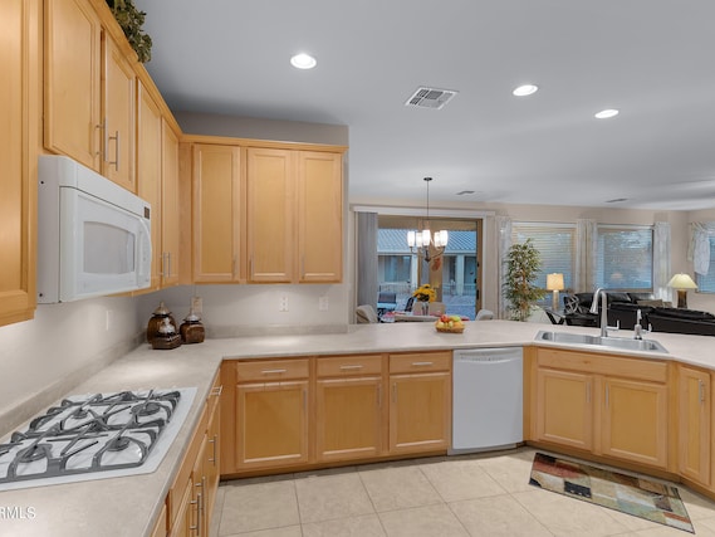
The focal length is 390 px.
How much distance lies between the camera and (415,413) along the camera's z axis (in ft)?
9.43

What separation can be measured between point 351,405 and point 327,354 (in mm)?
410

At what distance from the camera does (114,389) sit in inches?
70.7

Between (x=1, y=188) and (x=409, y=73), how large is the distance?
7.20 feet

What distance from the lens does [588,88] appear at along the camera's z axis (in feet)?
8.73

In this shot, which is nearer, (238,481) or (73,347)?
(73,347)

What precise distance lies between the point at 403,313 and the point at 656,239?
18.9 feet

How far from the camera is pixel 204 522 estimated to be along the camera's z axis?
1678 millimetres

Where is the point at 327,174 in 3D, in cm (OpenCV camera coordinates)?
(-23, -71, 298)

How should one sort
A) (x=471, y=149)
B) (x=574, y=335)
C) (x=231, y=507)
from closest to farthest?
(x=231, y=507), (x=574, y=335), (x=471, y=149)

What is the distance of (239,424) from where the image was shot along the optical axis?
8.31 feet

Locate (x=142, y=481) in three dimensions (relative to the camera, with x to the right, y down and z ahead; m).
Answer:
(-0.58, 0.57, 1.05)

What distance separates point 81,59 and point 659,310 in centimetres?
636

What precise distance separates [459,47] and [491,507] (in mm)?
2663

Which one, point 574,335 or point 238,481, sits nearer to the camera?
point 238,481

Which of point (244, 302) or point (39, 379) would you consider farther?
point (244, 302)

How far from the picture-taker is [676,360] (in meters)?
2.61

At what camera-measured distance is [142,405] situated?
1.52 meters

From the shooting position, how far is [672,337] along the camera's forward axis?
3208 millimetres

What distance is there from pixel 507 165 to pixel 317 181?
275 cm

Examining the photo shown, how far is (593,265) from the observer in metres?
7.78

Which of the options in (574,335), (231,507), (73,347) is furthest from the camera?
(574,335)

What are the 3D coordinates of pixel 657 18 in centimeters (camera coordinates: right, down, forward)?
(141, -118, 189)
